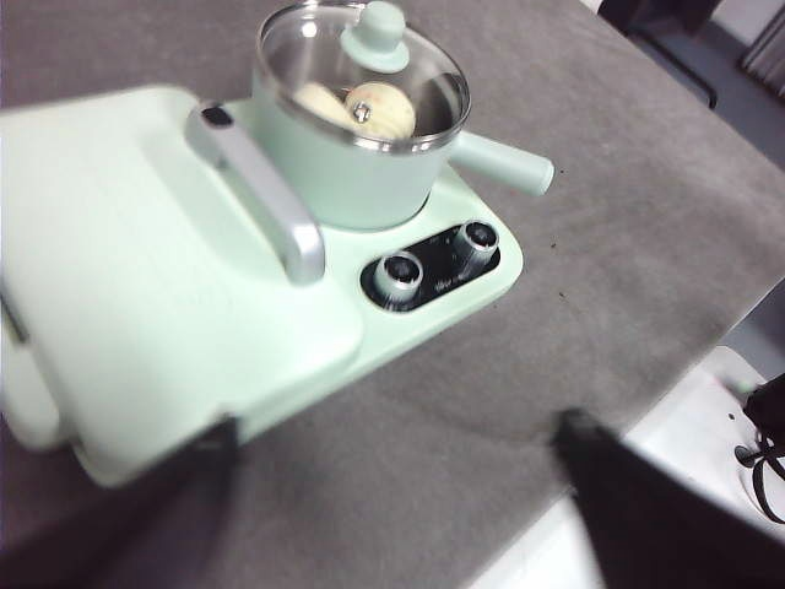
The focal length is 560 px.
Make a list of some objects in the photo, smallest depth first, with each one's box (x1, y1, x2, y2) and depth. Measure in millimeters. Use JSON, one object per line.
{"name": "mint green electric griddle", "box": [0, 86, 523, 485], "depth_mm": 306}
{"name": "beige round food", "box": [294, 82, 357, 129], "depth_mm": 374}
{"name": "mint green pot", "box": [245, 2, 553, 231], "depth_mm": 380}
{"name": "glass pot lid", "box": [256, 1, 470, 152], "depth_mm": 387}
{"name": "beige round food", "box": [345, 82, 416, 140], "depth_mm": 391}

